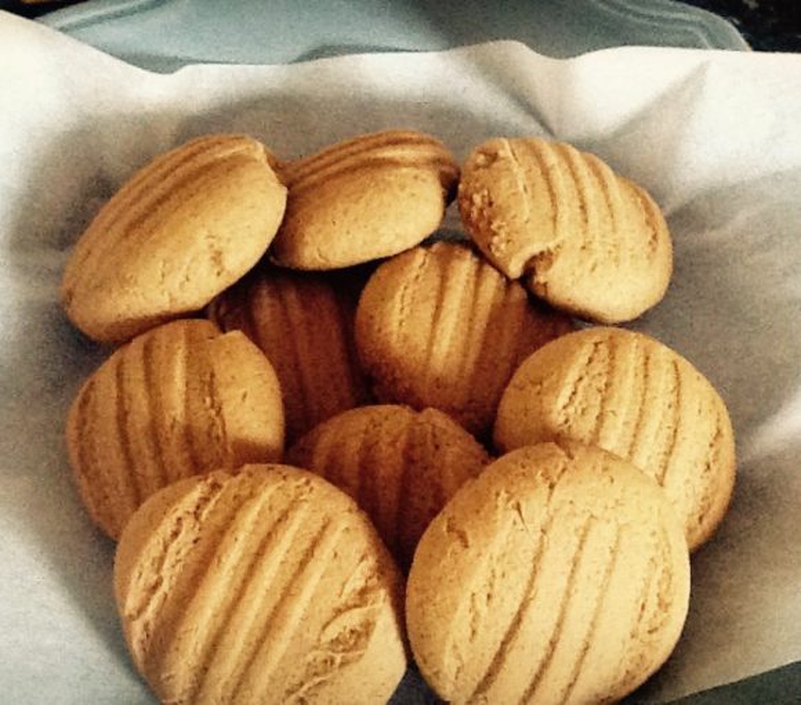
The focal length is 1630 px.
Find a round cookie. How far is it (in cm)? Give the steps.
Position in the image: (630, 416)
Edge pixels: (525, 361), (732, 469)
Size in pixels = √((732 − 525)² + (469 − 361)²) = 233 px
Actual size ≈ 5.0 cm
Depth = focal length × actual size / size in pixels = 1630 × 5.0 / 233 = 35.0 cm
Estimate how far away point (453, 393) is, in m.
0.371
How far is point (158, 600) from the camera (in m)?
0.321
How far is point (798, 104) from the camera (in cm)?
41.3
